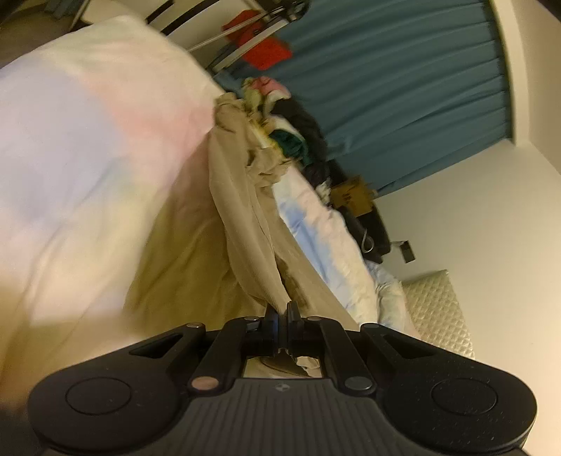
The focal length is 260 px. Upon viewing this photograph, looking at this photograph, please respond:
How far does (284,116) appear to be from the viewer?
1309mm

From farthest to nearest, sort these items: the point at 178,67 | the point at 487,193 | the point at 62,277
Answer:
the point at 487,193 → the point at 178,67 → the point at 62,277

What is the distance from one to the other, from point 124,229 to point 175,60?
1.531 ft

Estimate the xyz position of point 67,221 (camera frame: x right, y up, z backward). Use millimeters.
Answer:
(-234, 21, -209)

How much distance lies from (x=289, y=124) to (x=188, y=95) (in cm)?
93.9

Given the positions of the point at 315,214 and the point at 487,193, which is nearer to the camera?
the point at 315,214

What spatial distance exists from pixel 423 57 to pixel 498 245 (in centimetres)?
148.1

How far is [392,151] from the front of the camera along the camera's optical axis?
1.94 meters

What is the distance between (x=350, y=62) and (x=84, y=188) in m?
1.75

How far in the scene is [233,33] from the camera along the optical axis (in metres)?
0.94

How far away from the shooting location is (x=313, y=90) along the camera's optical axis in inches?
61.63

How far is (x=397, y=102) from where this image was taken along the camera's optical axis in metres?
1.59

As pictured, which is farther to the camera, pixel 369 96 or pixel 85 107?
pixel 369 96

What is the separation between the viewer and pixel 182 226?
0.36 m

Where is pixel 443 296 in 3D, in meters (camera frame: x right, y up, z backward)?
(1.096, -0.380, -1.516)

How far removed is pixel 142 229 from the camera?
302 millimetres

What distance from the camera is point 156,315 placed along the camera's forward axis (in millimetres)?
286

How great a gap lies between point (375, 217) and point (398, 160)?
1.784ft

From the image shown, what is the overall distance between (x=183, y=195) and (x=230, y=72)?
4.460 ft

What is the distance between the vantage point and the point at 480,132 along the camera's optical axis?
1.69 meters

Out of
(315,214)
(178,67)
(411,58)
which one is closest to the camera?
(178,67)

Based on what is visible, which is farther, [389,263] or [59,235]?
[389,263]

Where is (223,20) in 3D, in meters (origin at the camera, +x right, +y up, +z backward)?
(-0.384, 1.412, -1.185)
